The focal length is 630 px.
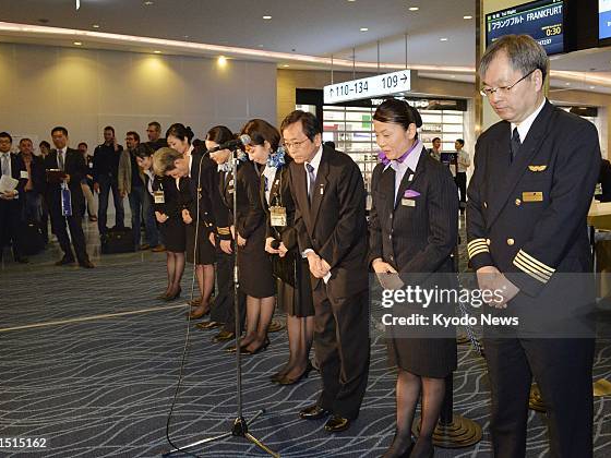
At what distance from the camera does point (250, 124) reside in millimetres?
3996

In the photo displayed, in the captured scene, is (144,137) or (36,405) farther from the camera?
(144,137)

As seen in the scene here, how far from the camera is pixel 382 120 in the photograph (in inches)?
103

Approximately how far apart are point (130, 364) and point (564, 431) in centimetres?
308

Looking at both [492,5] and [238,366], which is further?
[492,5]

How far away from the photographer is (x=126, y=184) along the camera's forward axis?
10.4 m

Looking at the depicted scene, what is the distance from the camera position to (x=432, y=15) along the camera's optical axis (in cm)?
1008

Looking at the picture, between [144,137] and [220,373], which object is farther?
[144,137]

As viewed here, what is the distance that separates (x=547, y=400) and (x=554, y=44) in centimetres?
392

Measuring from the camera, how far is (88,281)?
733cm

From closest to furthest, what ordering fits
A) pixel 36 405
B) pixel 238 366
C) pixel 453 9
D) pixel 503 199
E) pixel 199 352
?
pixel 503 199 < pixel 238 366 < pixel 36 405 < pixel 199 352 < pixel 453 9

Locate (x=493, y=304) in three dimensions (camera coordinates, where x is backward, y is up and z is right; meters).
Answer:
(-2.10, -0.25, 0.63)

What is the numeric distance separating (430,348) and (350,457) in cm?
69

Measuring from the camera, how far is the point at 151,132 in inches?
369

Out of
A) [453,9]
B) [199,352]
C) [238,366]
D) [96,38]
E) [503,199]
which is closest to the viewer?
[503,199]

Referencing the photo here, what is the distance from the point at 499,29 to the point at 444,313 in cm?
354

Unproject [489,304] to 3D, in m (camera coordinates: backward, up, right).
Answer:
(-2.15, -0.26, 0.63)

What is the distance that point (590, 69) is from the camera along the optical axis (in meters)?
5.62

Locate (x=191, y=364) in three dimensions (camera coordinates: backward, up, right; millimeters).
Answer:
(-4270, -920, -772)

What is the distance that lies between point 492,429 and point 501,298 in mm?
501

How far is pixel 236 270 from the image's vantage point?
3.14 m

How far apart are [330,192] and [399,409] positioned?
1.05m

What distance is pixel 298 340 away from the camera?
3.72 metres
